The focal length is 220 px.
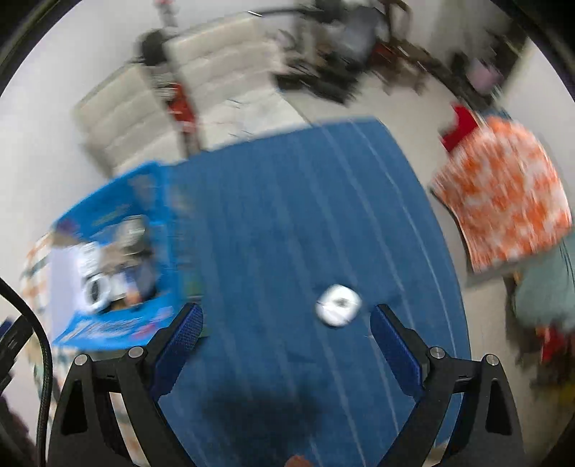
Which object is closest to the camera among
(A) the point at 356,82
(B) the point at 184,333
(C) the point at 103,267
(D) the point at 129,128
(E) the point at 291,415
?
(B) the point at 184,333

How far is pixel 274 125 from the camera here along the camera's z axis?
2.488 feet

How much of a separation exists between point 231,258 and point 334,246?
14.9 centimetres

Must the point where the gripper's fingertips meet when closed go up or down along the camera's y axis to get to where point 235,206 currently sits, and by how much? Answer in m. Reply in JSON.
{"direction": "up", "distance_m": 0.095}

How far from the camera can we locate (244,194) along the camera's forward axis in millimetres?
341

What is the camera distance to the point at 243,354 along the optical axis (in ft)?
0.903

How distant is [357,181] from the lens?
33.0 centimetres

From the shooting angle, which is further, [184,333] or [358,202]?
[358,202]

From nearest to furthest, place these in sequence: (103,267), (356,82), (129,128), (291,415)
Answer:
1. (291,415)
2. (103,267)
3. (129,128)
4. (356,82)

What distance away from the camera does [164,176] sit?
252 mm

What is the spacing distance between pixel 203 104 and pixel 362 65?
110.7 centimetres

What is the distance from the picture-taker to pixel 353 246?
304 millimetres

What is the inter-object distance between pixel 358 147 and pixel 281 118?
21.44 inches

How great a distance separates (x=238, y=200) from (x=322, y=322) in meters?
0.221

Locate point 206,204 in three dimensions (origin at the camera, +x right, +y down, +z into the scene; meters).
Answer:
(-0.129, -0.063, 0.342)

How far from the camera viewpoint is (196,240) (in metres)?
0.326

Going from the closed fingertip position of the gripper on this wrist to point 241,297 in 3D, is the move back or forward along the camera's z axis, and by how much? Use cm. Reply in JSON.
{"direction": "forward", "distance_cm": 16.9}

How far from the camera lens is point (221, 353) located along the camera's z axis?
277mm

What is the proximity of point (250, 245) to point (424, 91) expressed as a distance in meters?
2.190

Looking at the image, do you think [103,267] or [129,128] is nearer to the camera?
[103,267]

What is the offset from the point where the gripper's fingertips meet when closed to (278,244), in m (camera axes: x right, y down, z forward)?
(-0.011, -0.035, 0.185)

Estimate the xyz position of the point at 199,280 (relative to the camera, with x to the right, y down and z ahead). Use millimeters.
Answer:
(-128, 55, 309)

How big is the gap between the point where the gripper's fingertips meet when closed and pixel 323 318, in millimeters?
168

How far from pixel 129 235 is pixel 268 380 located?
29.3cm

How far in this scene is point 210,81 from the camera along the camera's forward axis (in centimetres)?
71.9

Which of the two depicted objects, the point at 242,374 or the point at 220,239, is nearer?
the point at 242,374

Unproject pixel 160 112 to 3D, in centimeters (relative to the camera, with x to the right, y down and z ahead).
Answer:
(-55.2, -57.9, 73.6)
